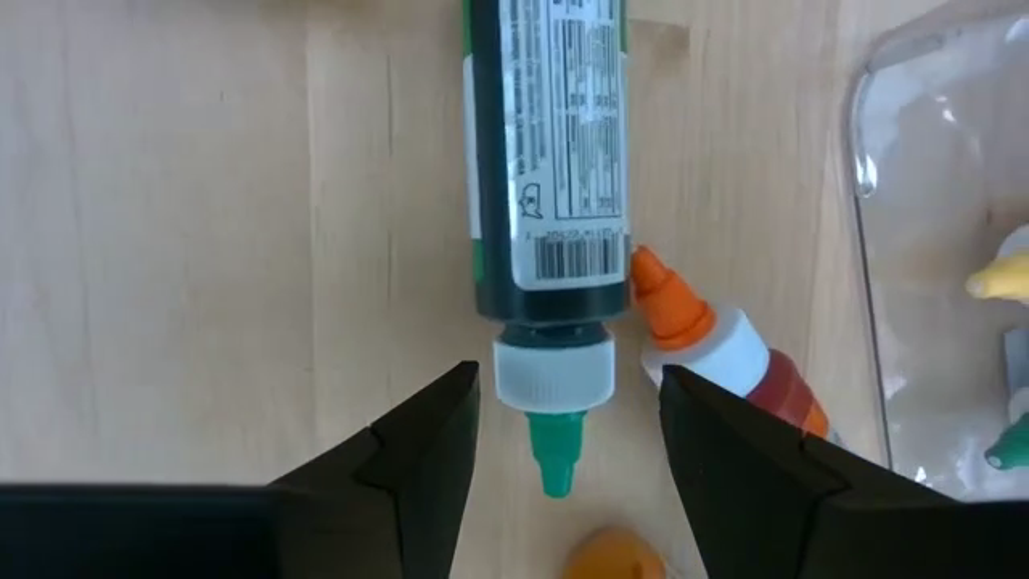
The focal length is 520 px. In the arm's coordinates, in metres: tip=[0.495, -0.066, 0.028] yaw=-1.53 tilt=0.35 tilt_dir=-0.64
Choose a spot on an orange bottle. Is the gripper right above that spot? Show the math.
Orange bottle: at (705, 338)
Where the gripper would land: (567, 386)
Gap right in the picture: about 0.035 m
Gap up in the picture: about 0.008 m
Picture right, in the arm's axes = (cos(yaw), sin(yaw)) = (cos(-1.53), sin(-1.53)) = (0.041, -0.999)
Picture up, in the arm's axes = (-sin(yaw), cos(yaw)) = (0.999, 0.041)
Move = gap right * picture right + gap up * picture up = 0.035 * (0.041, -0.999) + 0.008 * (0.999, 0.041) = (0.009, -0.035) m
Target = tip + move = (0.495, -0.066) + (0.009, -0.035) = (0.504, -0.101) m
Distance to move = sqrt(0.009^2 + (-0.035)^2) = 0.036 m
Lined up (within 0.02 m)? 0.036 >= 0.02, so no
